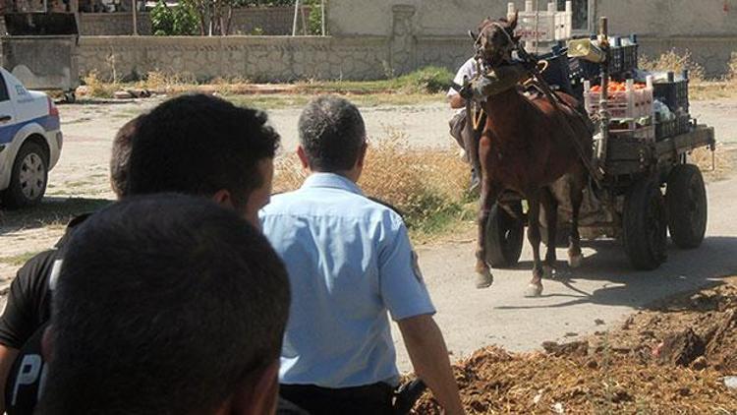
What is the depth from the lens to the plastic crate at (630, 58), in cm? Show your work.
Edges: (629, 45), (630, 70)
True span across the line of sight ≈ 24.6 cm
Apparent span = sqrt((630 - 629)^2 + (70 - 45)^2) = 25 px
Focal length ≈ 1280 px
Distance = focal length * true span / apparent span = 1280 * 24.6 / 25 = 1259.5 cm
